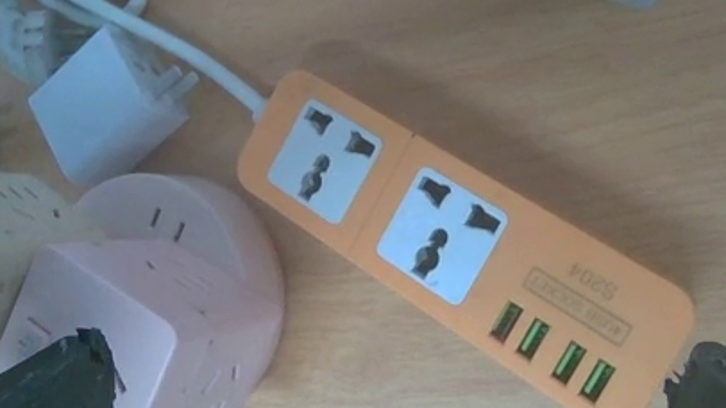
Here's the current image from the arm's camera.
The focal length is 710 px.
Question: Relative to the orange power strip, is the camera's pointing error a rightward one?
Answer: No

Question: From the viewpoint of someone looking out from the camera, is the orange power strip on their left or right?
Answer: Right

